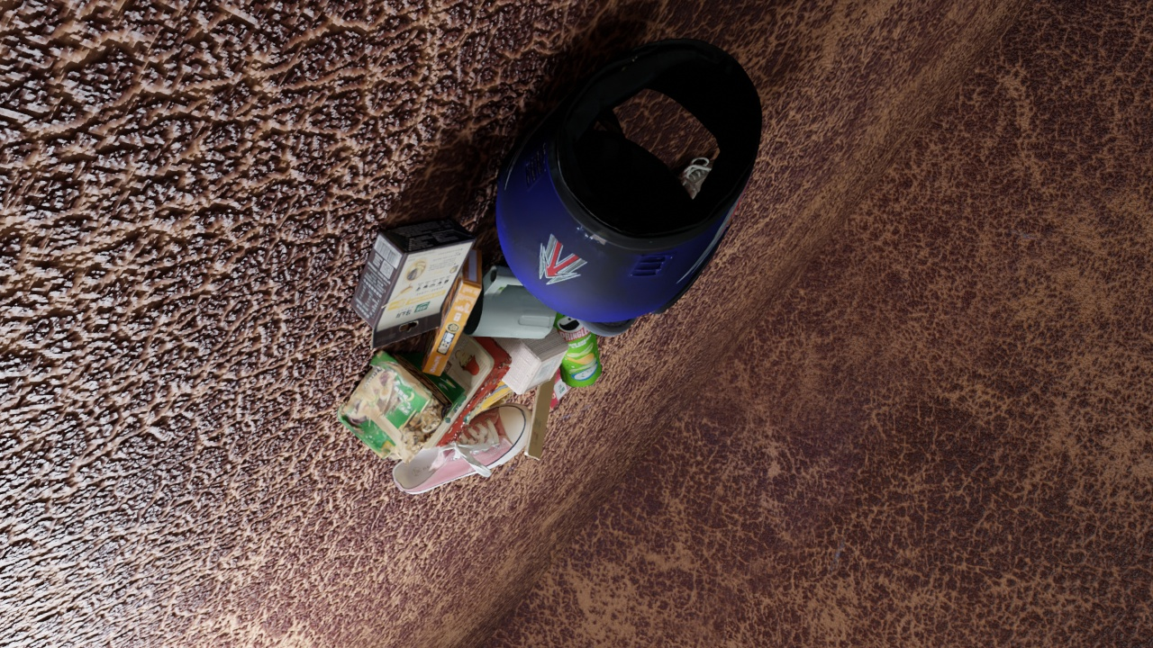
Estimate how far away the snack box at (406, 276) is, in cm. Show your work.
Opposite edges: (434, 220), (378, 348)
True size parallel to the image plane ≈ 15.2 cm
Size in pixels = √((434 - 378)² + (348 - 220)²) = 140 px
Focal length ≈ 830 px
Depth = focal length × true size / size in pixels = 830 × 15.2 / 140 = 90.1 cm
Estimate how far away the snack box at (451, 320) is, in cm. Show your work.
Opposite edges: (480, 252), (427, 374)
True size parallel to the image plane ≈ 16.1 cm
Size in pixels = √((480 - 427)² + (374 - 252)²) = 133 px
Depth = focal length × true size / size in pixels = 830 × 16.1 / 133 = 100.5 cm
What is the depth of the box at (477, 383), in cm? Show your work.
Opposite edges: (493, 339), (425, 448)
True size parallel to the image plane ≈ 17.9 cm
Size in pixels = √((493 - 425)² + (448 - 339)²) = 128 px
Depth = focal length × true size / size in pixels = 830 × 17.9 / 128 = 116.1 cm
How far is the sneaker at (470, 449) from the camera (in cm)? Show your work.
Opposite edges: (400, 490), (530, 411)
True size parallel to the image plane ≈ 23.7 cm
Size in pixels = √((530 - 400)² + (490 - 411)²) = 152 px
Depth = focal length × true size / size in pixels = 830 × 23.7 / 152 = 129.4 cm
